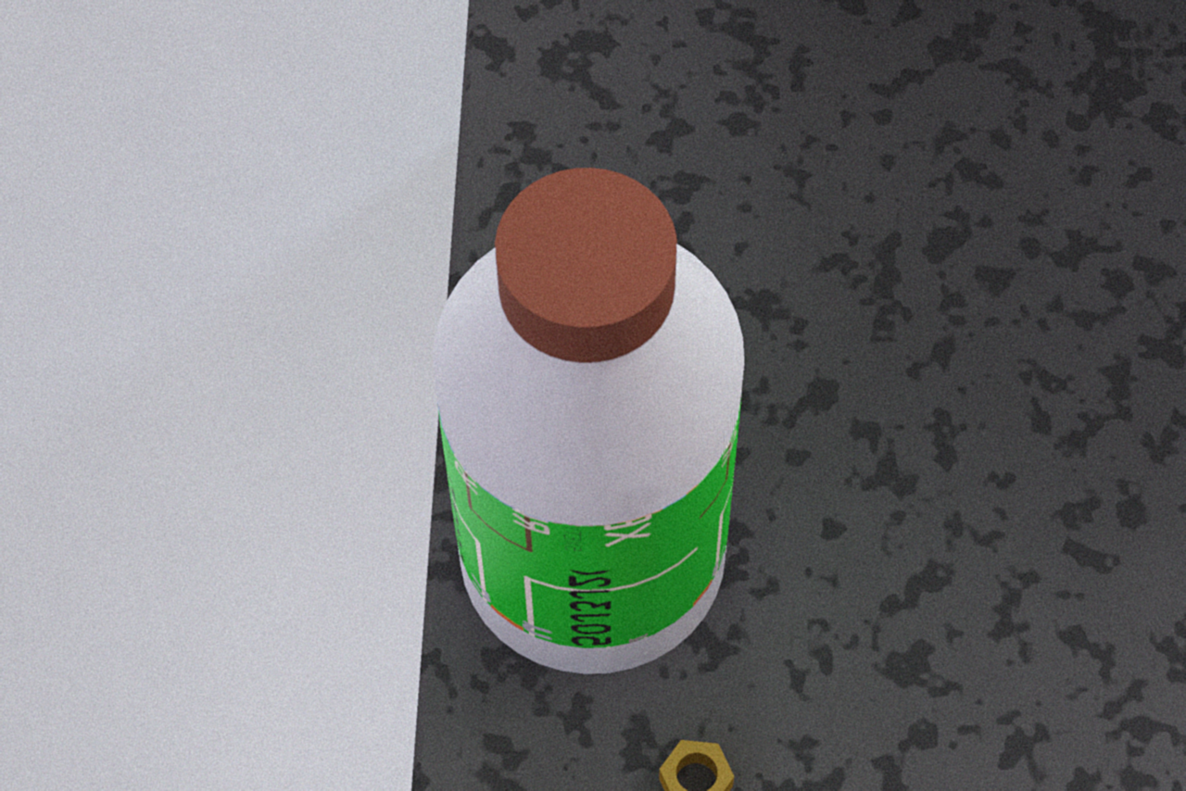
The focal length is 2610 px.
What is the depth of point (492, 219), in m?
0.580
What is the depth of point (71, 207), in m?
1.521
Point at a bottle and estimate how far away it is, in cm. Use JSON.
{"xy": [589, 425], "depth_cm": 44.4}
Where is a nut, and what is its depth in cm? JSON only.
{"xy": [700, 756], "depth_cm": 52.0}
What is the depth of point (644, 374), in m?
0.441
